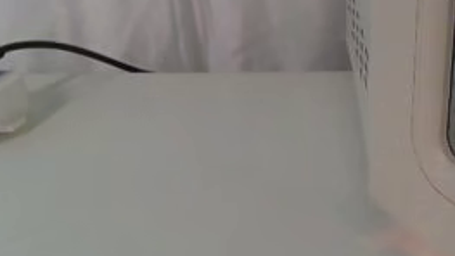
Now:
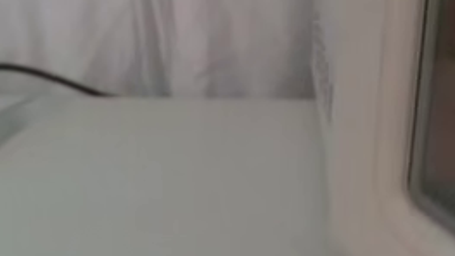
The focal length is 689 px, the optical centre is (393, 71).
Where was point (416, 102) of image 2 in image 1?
[453, 53]
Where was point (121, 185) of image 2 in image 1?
[163, 154]
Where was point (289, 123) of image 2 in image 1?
[325, 93]
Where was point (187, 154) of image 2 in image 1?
[226, 124]
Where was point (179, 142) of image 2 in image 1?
[217, 113]
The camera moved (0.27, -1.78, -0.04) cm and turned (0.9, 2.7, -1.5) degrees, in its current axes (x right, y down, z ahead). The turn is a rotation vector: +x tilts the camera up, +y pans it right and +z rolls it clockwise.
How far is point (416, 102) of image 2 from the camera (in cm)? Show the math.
Same point in image 1: (453, 53)
Lens distortion: small
Corrected for the turn = (453, 53) rotated by (-0.9, -2.7, 1.5) degrees = (421, 65)
Shift in y = 65 - 102 = -37 px
Pixels from centre = 65 - 71 = -6 px
Depth = (focal length * move down - pixels from centre * move ahead) / shift = (689 * (-1.78) - (-6) * (-0.04)) / (-37) = (-1226.42 - 0.24) / (-37) = -1226.66 / (-37) = 33.2 cm
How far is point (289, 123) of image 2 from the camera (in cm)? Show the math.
Same point in image 1: (325, 93)
Lens distortion: small
Corrected for the turn = (325, 93) rotated by (-0.9, -2.7, 1.5) degrees = (291, 102)
Shift in y = 102 - 123 = -21 px
Pixels from centre = 102 - 71 = 31 px
Depth = (focal length * move down - pixels from centre * move ahead) / shift = (689 * (-1.78) - 31 * (-0.04)) / (-21) = (-1226.42 - (-1.24)) / (-21) = -1225.18 / (-21) = 58.3 cm
